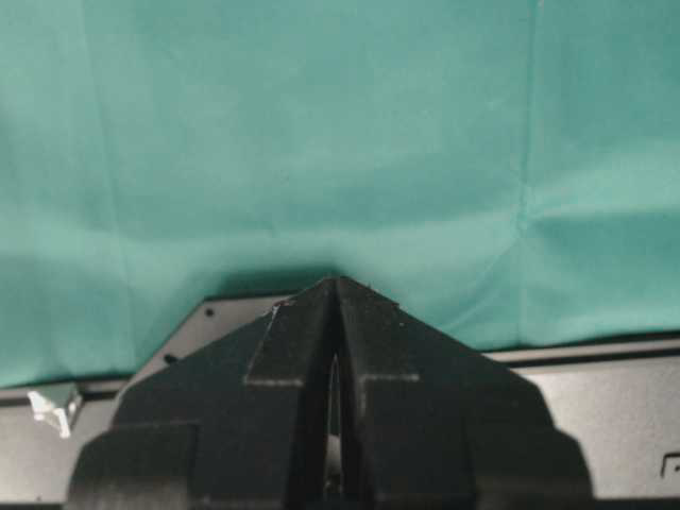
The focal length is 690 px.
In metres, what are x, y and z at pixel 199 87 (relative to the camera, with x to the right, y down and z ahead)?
(-0.076, -0.100, 0.388)

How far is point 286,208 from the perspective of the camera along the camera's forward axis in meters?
0.423

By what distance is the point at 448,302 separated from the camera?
0.463m

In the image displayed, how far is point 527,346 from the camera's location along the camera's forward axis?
1.594ft

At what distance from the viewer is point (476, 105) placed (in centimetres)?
41.0

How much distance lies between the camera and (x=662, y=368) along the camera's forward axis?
50.7 centimetres

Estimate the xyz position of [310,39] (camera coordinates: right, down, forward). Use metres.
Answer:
(-0.014, -0.126, 0.384)

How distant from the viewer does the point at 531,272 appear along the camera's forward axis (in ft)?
1.512

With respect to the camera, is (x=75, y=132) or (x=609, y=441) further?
(x=609, y=441)

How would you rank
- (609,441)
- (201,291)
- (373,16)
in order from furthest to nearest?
1. (609,441)
2. (201,291)
3. (373,16)

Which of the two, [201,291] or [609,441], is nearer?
[201,291]

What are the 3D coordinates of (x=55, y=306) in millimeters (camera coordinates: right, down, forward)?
(-175, 26, 432)

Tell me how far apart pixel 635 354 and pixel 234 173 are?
314mm

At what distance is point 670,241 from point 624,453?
0.587 feet

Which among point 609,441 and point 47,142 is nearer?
point 47,142

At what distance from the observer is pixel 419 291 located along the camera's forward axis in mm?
457

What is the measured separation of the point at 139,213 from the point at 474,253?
21.2 centimetres

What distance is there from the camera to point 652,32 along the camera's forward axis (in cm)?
40.3

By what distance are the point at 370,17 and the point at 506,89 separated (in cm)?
9.2

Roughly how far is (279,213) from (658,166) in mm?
242

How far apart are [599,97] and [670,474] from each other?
32.2cm

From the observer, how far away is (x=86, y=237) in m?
0.417

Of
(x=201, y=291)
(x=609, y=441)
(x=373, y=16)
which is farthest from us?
(x=609, y=441)
